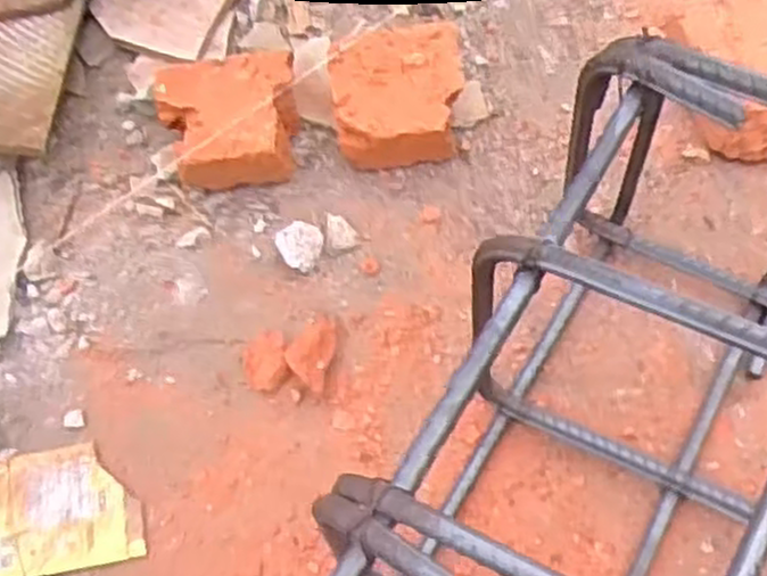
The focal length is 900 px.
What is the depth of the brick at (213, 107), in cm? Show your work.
Edges: (158, 118), (298, 118)
True size: about 9.0 cm
Size in pixels = 298 - 158 = 140 px
Depth = focal length * true size / size in pixels = 900 * 9.0 / 140 = 57.9 cm
